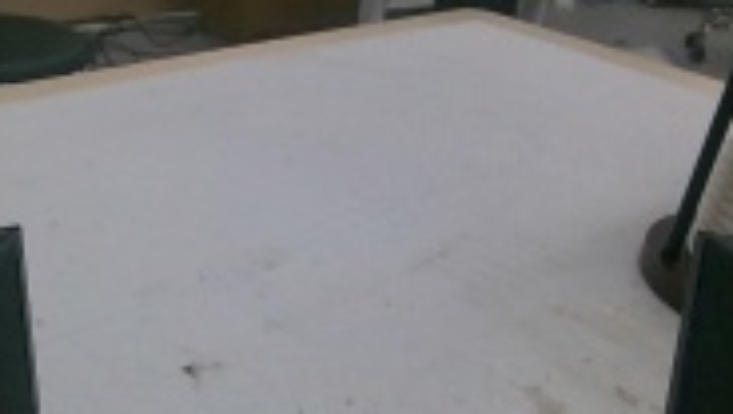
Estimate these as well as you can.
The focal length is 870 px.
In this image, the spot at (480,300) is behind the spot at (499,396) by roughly 5.4 cm.
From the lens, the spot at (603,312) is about 34.8 cm away.
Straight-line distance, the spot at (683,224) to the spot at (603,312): 5.2 cm.
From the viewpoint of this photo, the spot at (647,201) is 45.6 cm away.
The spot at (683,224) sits 36.6 cm from the camera.
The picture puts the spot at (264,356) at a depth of 28.8 cm.
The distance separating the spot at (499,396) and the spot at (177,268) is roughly 13.0 cm.
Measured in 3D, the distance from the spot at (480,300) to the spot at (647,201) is 15.4 cm.
